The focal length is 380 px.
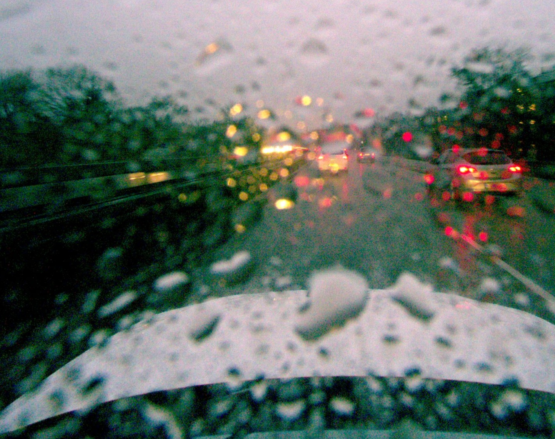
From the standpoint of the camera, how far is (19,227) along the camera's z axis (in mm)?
4368

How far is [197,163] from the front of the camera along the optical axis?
859 centimetres

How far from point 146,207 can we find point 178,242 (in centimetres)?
73

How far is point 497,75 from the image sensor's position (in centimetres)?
2510

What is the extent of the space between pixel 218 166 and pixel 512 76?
23805 mm

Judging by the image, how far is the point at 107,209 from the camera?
519 centimetres

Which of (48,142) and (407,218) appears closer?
(407,218)

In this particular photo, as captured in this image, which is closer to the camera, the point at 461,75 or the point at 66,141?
the point at 461,75

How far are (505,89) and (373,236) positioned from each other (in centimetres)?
2669

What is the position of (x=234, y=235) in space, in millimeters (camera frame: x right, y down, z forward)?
(-710, 238, 7086)

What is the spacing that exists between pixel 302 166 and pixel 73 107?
2137 inches

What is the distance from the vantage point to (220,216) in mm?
8667

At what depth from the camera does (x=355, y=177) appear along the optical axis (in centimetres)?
1986

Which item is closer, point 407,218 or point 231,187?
point 407,218

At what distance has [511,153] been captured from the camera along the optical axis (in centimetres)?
727

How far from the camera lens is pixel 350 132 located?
1946 cm

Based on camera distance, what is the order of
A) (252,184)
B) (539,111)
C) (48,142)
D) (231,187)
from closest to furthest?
(231,187) → (252,184) → (539,111) → (48,142)

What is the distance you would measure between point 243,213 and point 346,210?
11.9 meters

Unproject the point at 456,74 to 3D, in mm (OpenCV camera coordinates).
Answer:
(13309, -10455, 25484)

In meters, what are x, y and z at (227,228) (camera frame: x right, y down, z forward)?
(-0.88, 0.14, 7.55)

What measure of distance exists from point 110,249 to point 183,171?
274 cm

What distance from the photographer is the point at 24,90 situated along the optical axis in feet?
173

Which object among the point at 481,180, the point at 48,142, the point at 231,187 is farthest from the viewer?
the point at 48,142
